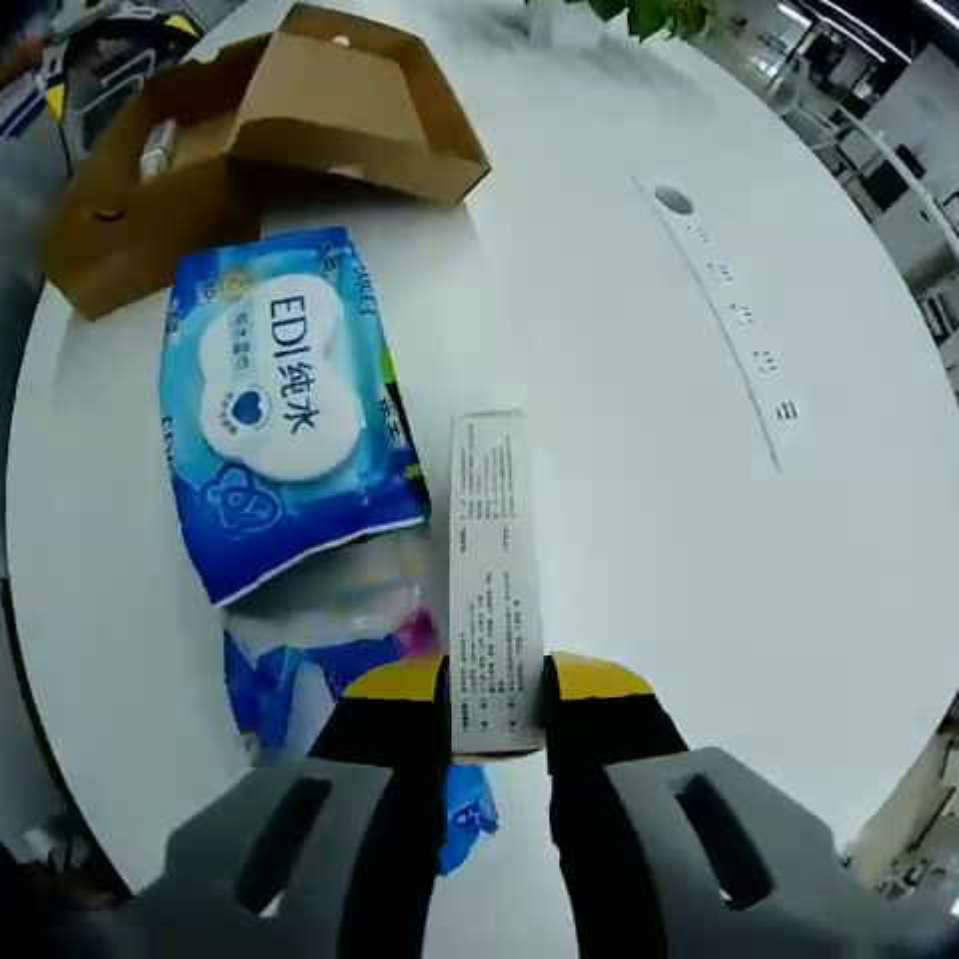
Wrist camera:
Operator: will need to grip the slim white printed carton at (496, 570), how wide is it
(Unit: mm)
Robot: 27
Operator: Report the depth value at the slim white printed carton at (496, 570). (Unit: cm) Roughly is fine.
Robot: 13
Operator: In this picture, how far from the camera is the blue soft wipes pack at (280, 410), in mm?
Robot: 160
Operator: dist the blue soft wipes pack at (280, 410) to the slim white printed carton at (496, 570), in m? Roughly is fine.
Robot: 0.11
